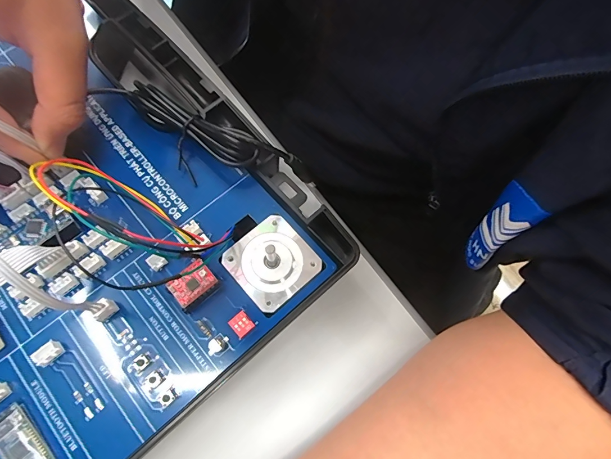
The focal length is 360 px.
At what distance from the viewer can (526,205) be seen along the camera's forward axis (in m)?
0.180

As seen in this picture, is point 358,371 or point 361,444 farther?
point 358,371

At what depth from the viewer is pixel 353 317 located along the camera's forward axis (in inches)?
8.69

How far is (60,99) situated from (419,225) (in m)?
0.269

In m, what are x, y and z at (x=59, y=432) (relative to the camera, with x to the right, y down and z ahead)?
(-0.112, 0.092, 0.157)

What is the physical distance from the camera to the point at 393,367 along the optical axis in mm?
214

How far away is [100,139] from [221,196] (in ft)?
0.273

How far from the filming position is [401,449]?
5.76 inches

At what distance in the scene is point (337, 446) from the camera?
16.2 centimetres

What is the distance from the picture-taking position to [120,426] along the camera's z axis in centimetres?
16.0

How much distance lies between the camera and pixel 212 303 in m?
0.184

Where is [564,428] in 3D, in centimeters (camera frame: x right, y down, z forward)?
(10.1, 7.8, 14.2)

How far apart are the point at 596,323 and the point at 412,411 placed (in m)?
0.086

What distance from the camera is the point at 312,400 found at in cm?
20.3

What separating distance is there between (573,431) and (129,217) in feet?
0.744

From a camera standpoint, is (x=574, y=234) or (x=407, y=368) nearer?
(x=574, y=234)

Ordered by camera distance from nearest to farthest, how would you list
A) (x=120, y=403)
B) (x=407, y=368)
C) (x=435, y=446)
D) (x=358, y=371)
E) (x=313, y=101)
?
(x=435, y=446), (x=120, y=403), (x=407, y=368), (x=358, y=371), (x=313, y=101)

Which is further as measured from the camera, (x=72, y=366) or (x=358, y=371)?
(x=358, y=371)

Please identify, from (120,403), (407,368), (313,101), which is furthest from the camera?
(313,101)

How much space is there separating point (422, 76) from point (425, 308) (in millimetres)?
178

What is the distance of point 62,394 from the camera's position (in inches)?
6.40

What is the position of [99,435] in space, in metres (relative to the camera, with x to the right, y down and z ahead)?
(-0.094, 0.094, 0.158)
